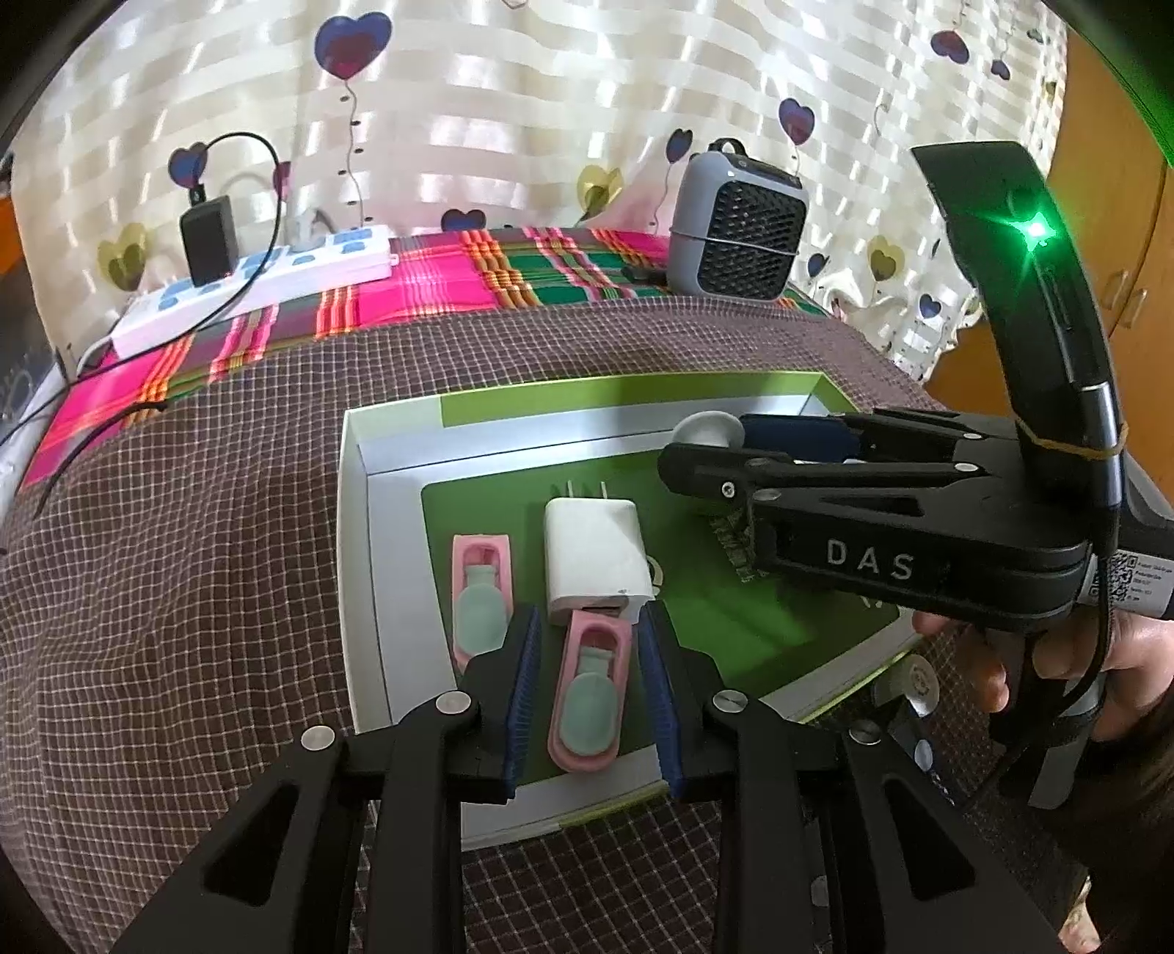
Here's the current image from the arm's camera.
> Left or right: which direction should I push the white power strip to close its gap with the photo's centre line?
Right
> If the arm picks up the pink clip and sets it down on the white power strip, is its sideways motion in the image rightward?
No
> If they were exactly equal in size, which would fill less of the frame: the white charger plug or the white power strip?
The white power strip
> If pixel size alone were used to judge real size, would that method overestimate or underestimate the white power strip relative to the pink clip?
Underestimate
